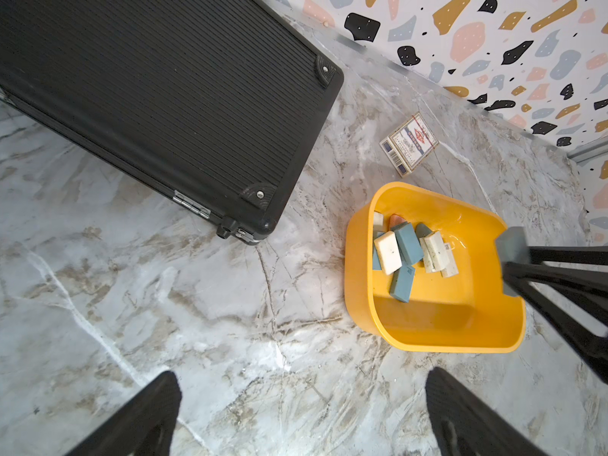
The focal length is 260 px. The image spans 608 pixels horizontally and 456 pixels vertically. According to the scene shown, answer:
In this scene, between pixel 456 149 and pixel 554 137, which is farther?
pixel 554 137

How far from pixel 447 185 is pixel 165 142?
40.1cm

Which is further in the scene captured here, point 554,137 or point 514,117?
point 554,137

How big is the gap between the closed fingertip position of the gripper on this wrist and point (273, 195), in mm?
151

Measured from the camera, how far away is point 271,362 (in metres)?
0.249

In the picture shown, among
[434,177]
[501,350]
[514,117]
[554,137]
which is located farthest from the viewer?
[554,137]

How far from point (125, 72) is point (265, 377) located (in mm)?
269

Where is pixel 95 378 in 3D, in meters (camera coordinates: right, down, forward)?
(-0.163, 0.110, 0.196)

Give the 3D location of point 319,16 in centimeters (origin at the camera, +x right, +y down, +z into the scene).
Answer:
(2.2, -29.9, 39.9)

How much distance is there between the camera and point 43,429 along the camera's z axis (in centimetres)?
17.8

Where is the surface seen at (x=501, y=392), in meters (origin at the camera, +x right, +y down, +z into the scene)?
(0.288, 0.225, 0.367)

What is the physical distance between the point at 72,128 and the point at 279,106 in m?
0.162

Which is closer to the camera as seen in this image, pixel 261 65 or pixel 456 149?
pixel 261 65

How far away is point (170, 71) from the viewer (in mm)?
212

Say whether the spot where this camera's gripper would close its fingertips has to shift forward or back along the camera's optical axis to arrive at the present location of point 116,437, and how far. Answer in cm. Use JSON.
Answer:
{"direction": "back", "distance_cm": 3.0}

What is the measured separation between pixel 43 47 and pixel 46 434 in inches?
10.09

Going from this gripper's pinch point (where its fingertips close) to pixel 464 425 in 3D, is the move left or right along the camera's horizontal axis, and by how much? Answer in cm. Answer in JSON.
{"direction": "right", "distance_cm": 4.5}

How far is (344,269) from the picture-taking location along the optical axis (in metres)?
0.304

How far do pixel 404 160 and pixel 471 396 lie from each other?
12.93 inches

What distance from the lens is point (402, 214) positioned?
0.344 m

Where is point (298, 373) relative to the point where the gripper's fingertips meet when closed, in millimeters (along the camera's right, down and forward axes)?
(-6, 86, 163)

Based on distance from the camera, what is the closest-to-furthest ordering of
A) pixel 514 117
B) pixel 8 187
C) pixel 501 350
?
pixel 8 187, pixel 501 350, pixel 514 117

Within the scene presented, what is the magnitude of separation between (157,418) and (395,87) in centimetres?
47.0

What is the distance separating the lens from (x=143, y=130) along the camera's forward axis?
195 millimetres

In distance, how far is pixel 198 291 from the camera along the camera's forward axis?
23.8cm

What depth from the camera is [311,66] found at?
27.1cm

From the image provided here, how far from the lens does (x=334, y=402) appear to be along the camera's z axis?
266 millimetres
